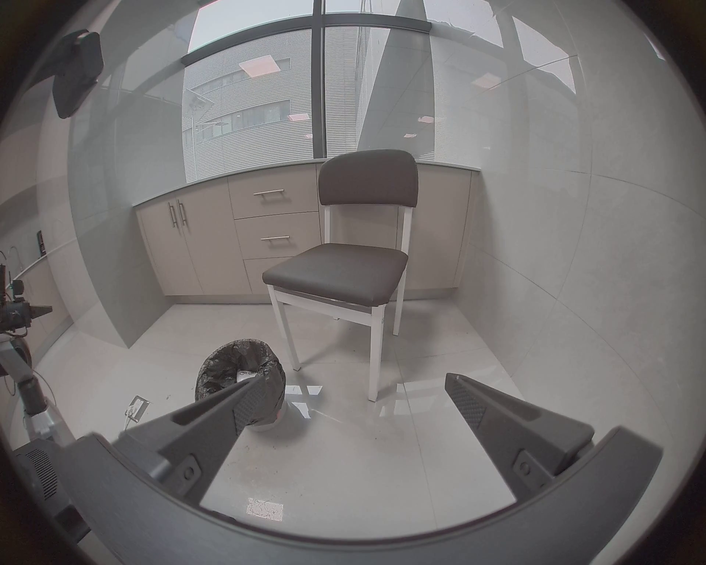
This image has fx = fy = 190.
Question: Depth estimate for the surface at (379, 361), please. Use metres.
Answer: 0.507 metres

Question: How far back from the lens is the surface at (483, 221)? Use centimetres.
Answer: 78.5 centimetres

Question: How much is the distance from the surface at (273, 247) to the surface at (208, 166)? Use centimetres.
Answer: 103.0 centimetres

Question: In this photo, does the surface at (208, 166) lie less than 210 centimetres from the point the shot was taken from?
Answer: Yep

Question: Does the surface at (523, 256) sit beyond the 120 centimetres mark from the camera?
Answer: Nope

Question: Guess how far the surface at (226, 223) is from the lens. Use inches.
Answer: 33.7 inches

